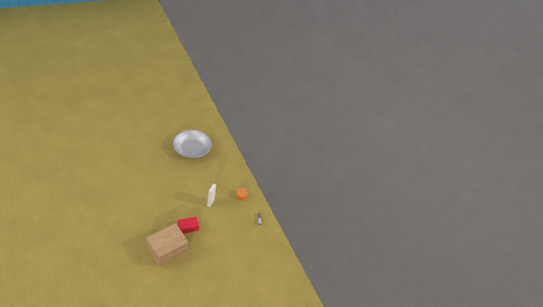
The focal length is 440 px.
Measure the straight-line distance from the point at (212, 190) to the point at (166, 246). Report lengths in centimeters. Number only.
14.5
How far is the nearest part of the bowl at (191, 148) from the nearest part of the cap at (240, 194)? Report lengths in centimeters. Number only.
11.7
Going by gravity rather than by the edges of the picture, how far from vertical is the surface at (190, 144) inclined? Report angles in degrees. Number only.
90
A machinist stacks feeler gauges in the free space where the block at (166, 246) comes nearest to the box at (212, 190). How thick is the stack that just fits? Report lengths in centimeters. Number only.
9.1
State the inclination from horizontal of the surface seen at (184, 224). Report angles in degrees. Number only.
0
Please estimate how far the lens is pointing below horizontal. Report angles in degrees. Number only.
47
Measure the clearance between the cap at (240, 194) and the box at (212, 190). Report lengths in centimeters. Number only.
4.8
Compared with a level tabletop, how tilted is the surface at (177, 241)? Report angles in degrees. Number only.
0
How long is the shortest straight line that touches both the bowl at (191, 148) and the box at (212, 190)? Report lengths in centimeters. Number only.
10.6
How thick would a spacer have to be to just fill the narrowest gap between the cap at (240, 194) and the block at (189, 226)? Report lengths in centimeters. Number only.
10.6
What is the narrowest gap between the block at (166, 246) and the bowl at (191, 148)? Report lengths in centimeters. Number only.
18.6
